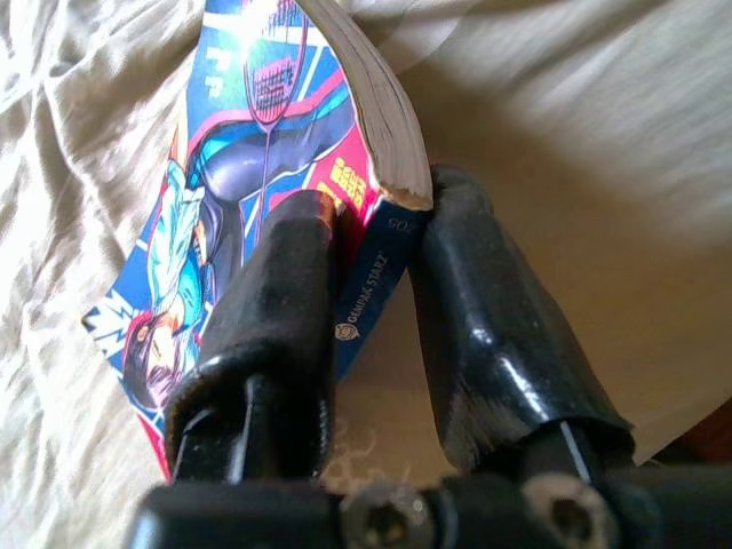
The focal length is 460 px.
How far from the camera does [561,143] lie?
12.4 centimetres

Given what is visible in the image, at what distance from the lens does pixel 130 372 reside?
0.241 metres

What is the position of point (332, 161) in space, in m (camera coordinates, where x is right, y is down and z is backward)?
(-0.006, -0.024, -0.098)

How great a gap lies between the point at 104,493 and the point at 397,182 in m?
0.248

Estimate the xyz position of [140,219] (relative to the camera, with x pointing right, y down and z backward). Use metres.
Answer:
(-0.111, -0.026, -0.227)

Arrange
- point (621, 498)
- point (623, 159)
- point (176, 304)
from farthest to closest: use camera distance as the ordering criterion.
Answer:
1. point (176, 304)
2. point (623, 159)
3. point (621, 498)

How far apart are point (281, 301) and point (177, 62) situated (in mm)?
205

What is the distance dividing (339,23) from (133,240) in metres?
0.162

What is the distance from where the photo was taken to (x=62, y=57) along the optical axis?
0.266 m

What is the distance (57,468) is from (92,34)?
24.5cm

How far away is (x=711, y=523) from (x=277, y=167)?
0.122 m

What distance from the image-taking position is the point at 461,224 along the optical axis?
0.069 metres

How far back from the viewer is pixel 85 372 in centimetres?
24.4

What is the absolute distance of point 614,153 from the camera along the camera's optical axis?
0.118 meters

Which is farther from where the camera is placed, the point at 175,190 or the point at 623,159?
the point at 175,190

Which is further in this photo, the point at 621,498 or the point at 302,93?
the point at 302,93

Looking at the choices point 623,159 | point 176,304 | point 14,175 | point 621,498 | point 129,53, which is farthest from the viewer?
point 14,175

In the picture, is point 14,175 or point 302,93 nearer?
point 302,93

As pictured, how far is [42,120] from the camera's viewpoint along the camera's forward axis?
268 mm

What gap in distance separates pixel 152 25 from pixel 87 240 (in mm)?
118

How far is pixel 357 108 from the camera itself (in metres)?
0.089

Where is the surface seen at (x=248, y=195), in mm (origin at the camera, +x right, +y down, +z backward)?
(-38, -25, -152)

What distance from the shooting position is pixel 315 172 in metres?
0.109
